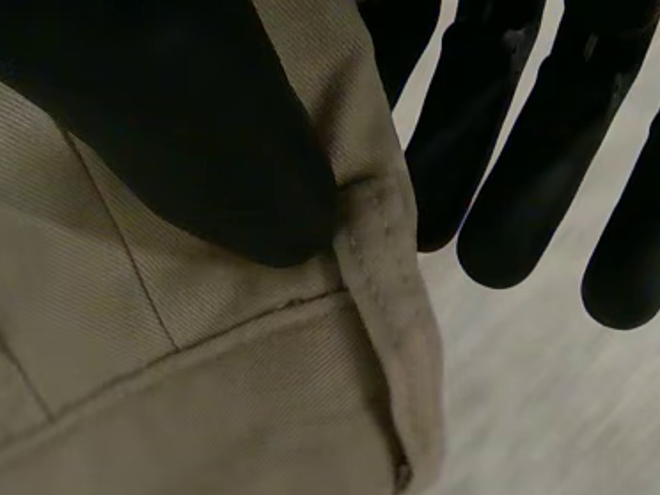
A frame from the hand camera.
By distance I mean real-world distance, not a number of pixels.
Question: how far apart point (458, 361) and point (557, 298)
Answer: 4.2 in.

Question: 60 in: is point (557, 298) farther than that from the camera?
Answer: No.

Question: what is distance of point (566, 401) to the camera
Answer: 22.8 in.

